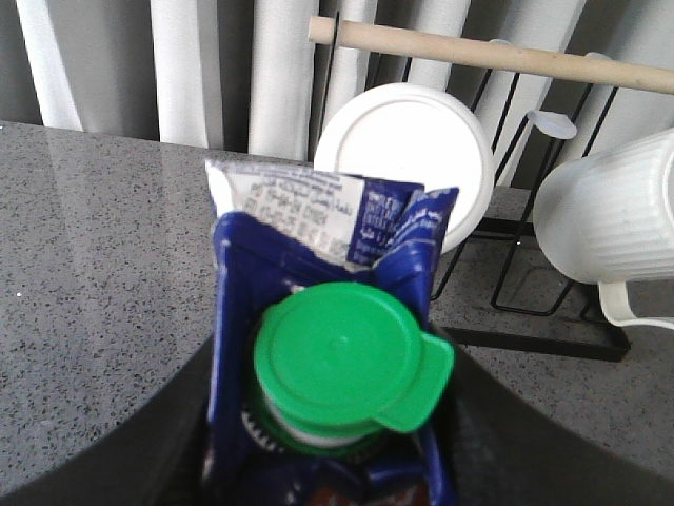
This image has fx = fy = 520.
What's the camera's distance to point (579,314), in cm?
The depth is 37.3 cm.
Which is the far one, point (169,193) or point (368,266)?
Point (169,193) is further away.
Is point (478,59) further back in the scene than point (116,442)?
yes
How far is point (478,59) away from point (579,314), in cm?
About 20.2 cm.
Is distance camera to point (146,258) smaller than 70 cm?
yes
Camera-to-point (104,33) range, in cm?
About 43.7 cm.
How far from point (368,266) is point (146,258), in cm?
Around 30.6 cm.
